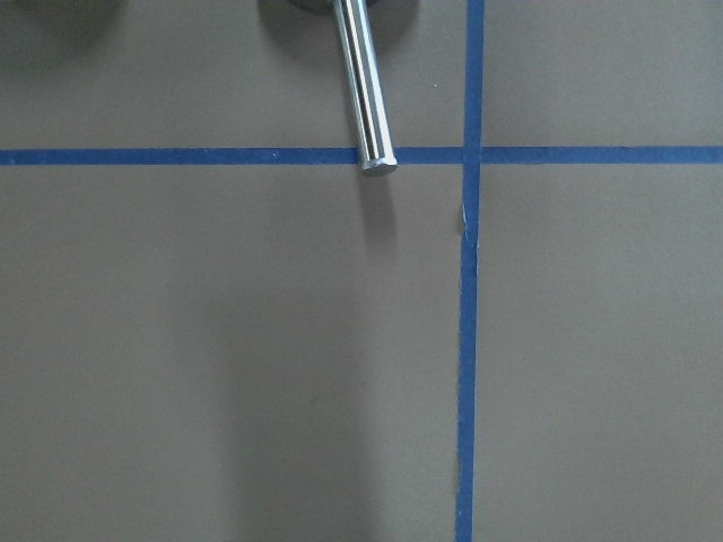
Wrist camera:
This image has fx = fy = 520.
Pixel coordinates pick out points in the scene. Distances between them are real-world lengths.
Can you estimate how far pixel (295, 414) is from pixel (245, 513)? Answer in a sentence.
A straight line from pixel (245, 513) to pixel (295, 414) would be 71mm long.

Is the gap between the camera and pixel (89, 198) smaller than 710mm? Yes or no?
yes

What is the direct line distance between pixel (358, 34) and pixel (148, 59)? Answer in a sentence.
The actual distance between pixel (358, 34) and pixel (148, 59) is close to 144mm.

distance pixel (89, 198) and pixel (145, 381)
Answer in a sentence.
From pixel (89, 198) to pixel (145, 381) it is 121mm.

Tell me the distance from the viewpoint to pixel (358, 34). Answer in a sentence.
The depth of pixel (358, 34) is 265mm.

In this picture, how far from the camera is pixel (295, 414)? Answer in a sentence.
The z-distance from the camera to pixel (295, 414) is 324mm.

